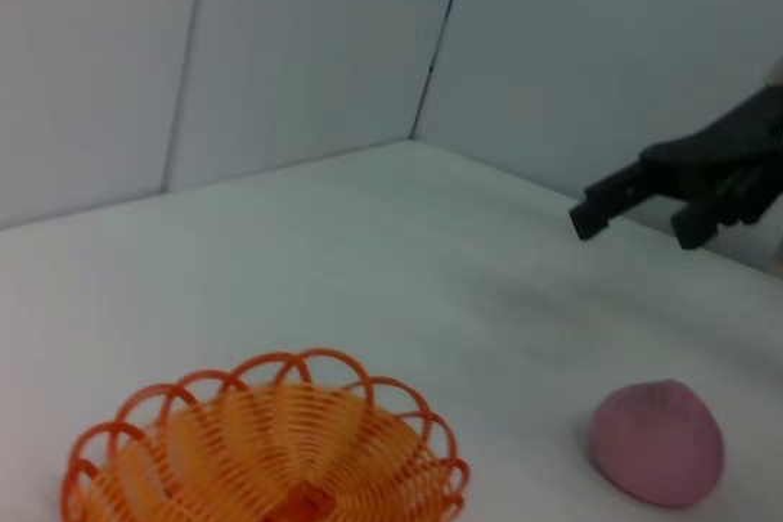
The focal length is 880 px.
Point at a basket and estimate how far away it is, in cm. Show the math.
Position in the image: (284, 475)
Opposite edges: (70, 461), (460, 461)
Size in the image = 460 - 70 = 390 px
Physical size ~ 16.1 cm
Depth = focal length * physical size / size in the image = 880 * 16.1 / 390 = 36.3 cm
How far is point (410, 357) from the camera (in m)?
0.498
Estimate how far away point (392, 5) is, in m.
0.791
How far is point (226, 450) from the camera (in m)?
0.370
